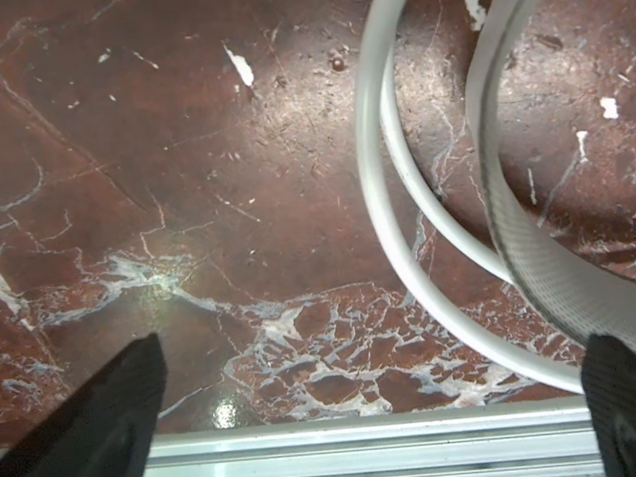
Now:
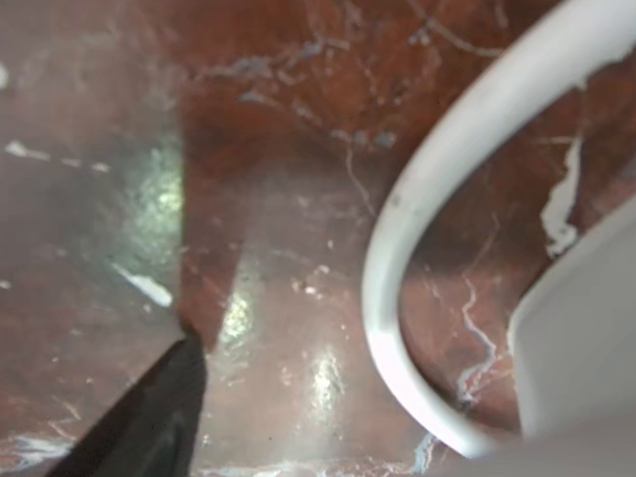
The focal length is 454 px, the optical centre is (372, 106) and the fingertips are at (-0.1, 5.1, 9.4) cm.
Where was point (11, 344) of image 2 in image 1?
[141, 131]
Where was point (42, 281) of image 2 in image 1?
[179, 63]
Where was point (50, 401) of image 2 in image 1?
[149, 202]
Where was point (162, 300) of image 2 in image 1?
[247, 80]
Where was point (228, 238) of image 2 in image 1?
[294, 20]
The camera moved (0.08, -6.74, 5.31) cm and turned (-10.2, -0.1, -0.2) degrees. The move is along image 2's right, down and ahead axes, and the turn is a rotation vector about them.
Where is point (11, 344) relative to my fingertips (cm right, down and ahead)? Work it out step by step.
Match in image 1: (141, 131)
Lens distortion: small
With the camera's turn undone = (141, 131) rotated by (10.2, 0.1, 0.2) degrees = (141, 49)
Parallax in y = 49 - 344 = -295 px
Pixels from centre = 49 - 106 = -57 px
Depth = (focal length * move down - pixels from centre * move ahead) / parallax = (454 * (-6.74) - (-57) * 5.31) / (-295) = (-3059.96 - (-302.67)) / (-295) = -2757.29 / (-295) = 9.3 cm
Right of the camera: about -7.5 cm
Down from the camera: about 4.6 cm
Offset = (right, down, depth) - fingertips = (-7.5, 4.6, 9.3) - (-0.1, 5.1, 9.4) = (-7.4, -0.5, -0.1) cm
Is that point where the fingertips would close? no
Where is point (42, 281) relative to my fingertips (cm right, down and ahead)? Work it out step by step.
Match in image 1: (179, 63)
Lens distortion: small
With the camera's turn undone = (179, 63) rotated by (10.2, 0.1, 0.2) degrees = (174, -21)
Parallax in y = -21 - 281 = -302 px
Pixels from centre = -21 - 106 = -127 px
Depth = (focal length * move down - pixels from centre * move ahead) / parallax = (454 * (-6.74) - (-127) * 5.31) / (-302) = (-3059.96 - (-674.37)) / (-302) = -2385.59 / (-302) = 7.9 cm
Right of the camera: about -5.8 cm
Down from the camera: about 2.9 cm
Offset = (right, down, depth) - fingertips = (-5.8, 2.9, 7.9) - (-0.1, 5.1, 9.4) = (-5.7, -2.2, -1.5) cm
Is that point where the fingertips would close? no
